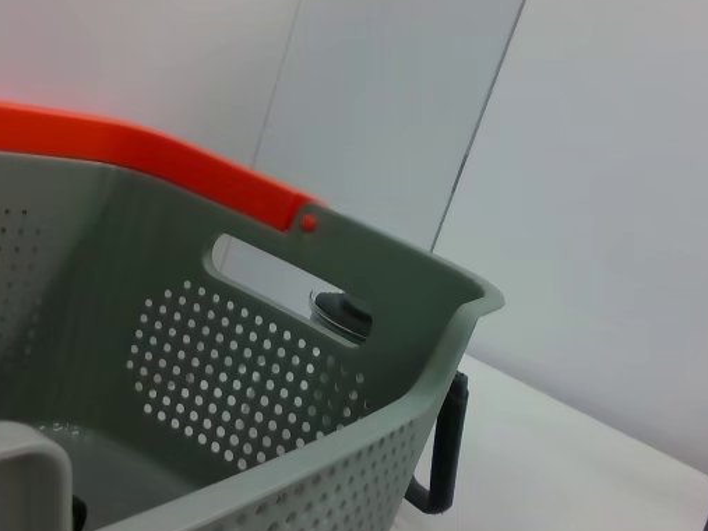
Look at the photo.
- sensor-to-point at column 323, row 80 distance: 651 millimeters
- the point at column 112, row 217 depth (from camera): 489 millimeters
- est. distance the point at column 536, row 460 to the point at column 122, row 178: 436 millimeters
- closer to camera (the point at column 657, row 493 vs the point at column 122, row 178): The point at column 122, row 178
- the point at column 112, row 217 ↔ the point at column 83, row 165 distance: 35 millimeters
